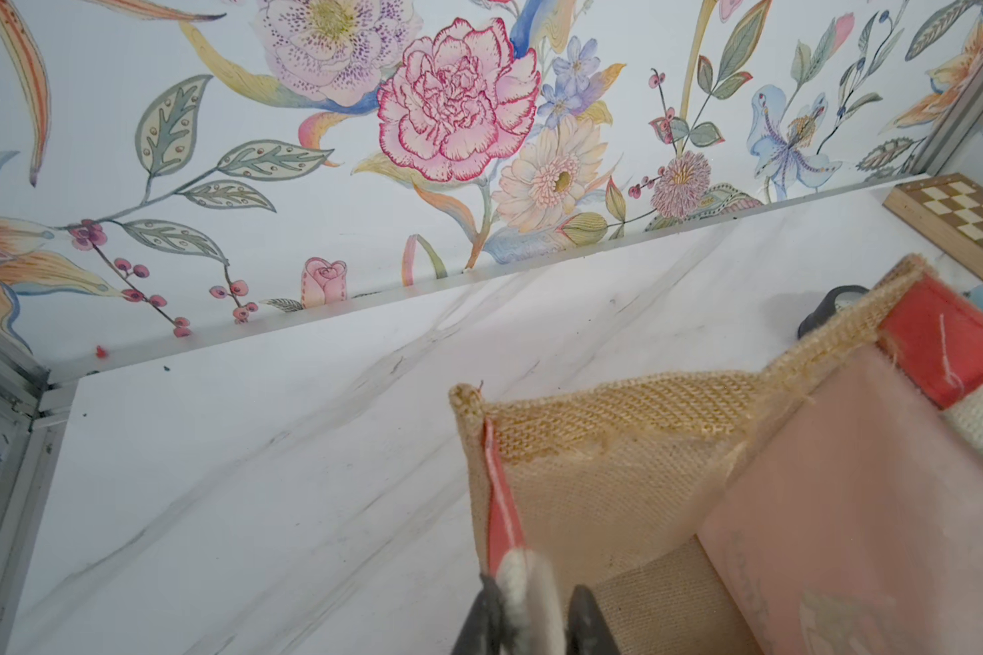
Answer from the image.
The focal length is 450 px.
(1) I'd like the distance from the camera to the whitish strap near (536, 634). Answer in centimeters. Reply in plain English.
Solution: Depth: 8.5 centimetres.
